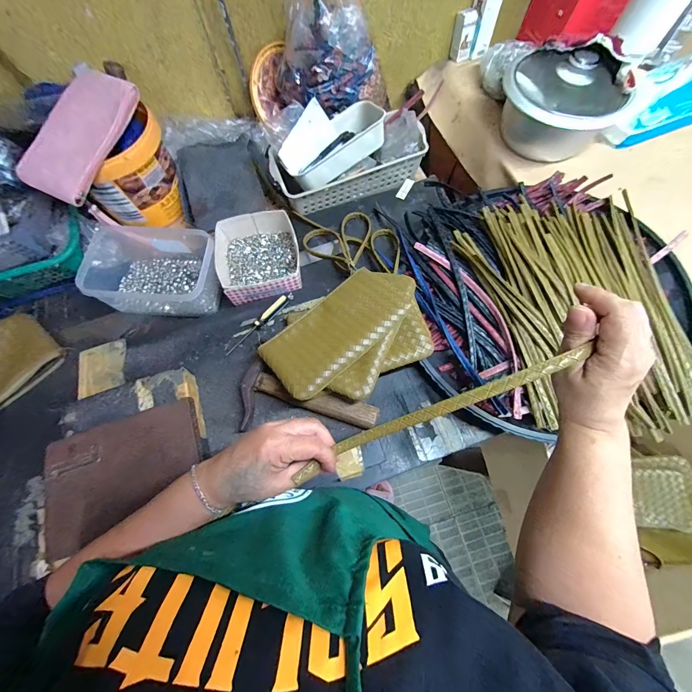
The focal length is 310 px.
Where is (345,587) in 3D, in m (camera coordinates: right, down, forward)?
(0.000, 0.154, 0.195)

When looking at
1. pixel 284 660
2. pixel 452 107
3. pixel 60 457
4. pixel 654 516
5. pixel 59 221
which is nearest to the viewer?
pixel 284 660

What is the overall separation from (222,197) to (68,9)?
1.013 feet

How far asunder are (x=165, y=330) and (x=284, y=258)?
23.6 centimetres

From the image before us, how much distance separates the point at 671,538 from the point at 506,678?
30.08 inches

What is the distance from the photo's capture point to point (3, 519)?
1.427ft

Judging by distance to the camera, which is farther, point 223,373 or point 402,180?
point 402,180

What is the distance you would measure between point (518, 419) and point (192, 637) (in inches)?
16.57

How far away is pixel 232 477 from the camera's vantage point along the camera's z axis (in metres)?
0.26

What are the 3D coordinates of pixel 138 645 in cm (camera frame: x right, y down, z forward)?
(-11.0, 16.0, 16.3)

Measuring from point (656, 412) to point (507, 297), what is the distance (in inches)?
9.44

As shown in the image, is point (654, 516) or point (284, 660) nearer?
point (284, 660)

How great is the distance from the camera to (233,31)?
570 mm

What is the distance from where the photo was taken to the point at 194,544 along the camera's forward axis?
0.22m

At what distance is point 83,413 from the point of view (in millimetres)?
413

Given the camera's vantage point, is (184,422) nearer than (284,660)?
No

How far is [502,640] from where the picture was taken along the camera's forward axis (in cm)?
16.6

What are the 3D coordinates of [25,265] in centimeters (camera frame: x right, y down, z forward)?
(-53.5, -13.5, 51.1)

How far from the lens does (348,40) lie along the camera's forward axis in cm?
54.3

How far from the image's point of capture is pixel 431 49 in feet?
2.29

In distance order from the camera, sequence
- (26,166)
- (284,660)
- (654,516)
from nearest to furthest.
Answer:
(284,660) < (26,166) < (654,516)

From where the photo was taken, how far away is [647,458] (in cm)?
61.4

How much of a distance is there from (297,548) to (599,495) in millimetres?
241
